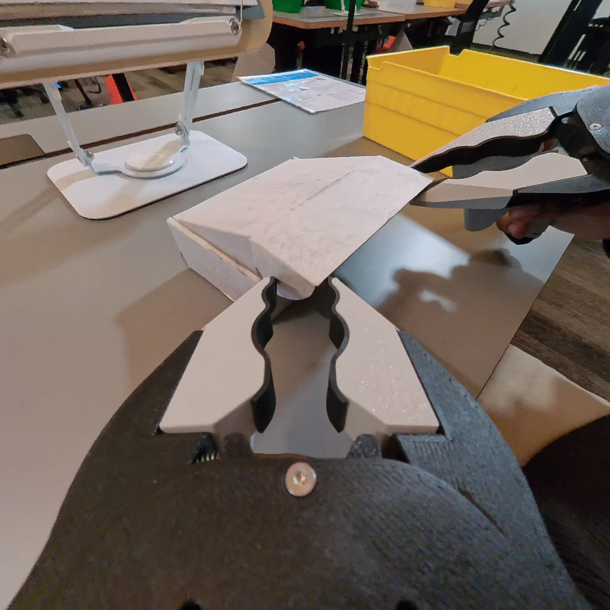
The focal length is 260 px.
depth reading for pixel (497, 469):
0.056 m
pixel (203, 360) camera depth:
0.082 m
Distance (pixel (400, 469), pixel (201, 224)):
0.182 m
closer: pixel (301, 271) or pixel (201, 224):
pixel (301, 271)
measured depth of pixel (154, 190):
0.320 m
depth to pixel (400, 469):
0.052 m
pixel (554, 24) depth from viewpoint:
4.158 m
